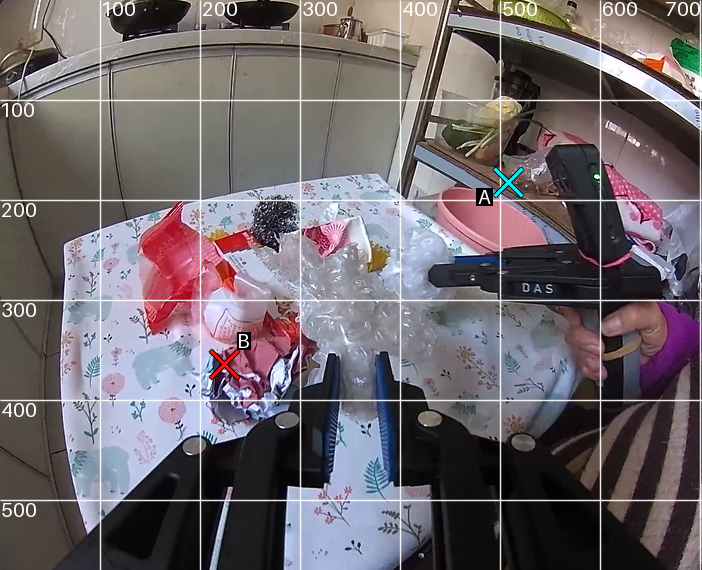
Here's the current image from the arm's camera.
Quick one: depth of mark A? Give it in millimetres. The camera is 597 millimetres from mark A.
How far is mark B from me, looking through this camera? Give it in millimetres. I'd estimate 174 millimetres.
